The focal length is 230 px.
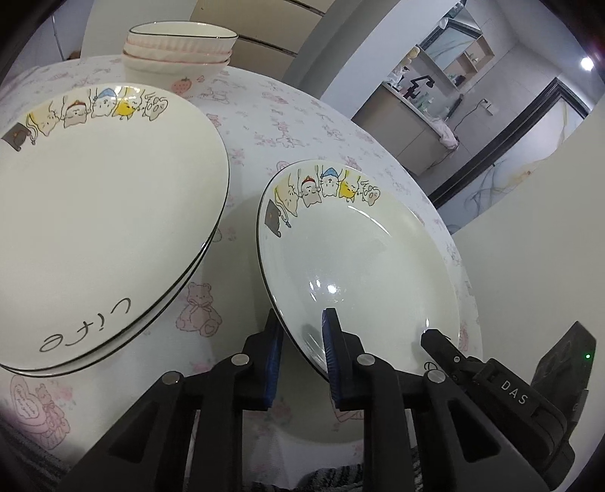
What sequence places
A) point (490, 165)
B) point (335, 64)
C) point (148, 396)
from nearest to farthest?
point (148, 396), point (335, 64), point (490, 165)

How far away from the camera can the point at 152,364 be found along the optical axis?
85 mm

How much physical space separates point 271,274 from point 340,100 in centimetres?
129.7

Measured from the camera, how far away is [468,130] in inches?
53.26

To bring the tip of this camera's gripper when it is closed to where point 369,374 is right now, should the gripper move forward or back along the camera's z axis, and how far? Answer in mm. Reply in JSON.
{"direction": "back", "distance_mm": 62}

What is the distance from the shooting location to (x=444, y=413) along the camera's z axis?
47mm

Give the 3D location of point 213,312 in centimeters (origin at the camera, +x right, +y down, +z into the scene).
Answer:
(-4.8, 3.1, 11.7)

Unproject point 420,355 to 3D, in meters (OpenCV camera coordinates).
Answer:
(0.096, 0.081, 0.159)

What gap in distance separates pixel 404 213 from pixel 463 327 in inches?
7.13

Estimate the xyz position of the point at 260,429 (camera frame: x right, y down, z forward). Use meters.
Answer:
(-0.022, 0.089, 0.093)

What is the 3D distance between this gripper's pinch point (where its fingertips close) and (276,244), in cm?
4.6

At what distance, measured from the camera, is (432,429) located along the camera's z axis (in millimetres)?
46

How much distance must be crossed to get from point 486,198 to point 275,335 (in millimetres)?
1984

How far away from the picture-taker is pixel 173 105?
128 millimetres

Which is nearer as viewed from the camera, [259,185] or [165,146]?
[165,146]

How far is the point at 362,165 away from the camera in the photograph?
0.316 meters

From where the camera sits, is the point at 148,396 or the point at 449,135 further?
the point at 449,135

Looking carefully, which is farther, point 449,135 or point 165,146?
point 449,135

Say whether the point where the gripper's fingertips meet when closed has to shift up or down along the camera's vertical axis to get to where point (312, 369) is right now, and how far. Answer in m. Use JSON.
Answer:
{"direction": "down", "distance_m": 0.033}

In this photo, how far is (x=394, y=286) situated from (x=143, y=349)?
0.634 feet

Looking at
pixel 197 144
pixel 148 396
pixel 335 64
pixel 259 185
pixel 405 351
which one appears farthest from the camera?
pixel 335 64

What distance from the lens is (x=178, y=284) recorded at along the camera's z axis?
0.249 feet

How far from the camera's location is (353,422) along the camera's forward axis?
118mm

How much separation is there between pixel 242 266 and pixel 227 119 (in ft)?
0.587

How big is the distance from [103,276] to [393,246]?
23.4 centimetres

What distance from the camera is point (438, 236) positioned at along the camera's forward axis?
34.2 centimetres

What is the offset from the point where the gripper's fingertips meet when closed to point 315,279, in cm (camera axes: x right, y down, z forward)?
(1.0, -1.9, 2.8)
